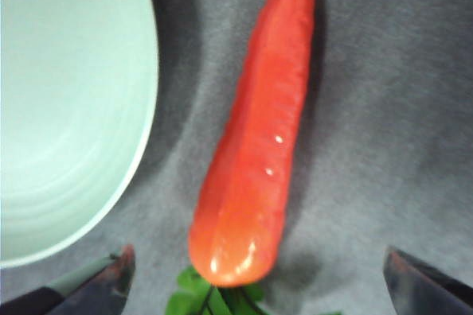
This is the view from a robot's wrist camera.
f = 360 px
Expressed in the hand's own frame, the displacement to the carrot at (x=255, y=148) is 0.2 cm left, 3.4 cm up and 2.6 cm forward.
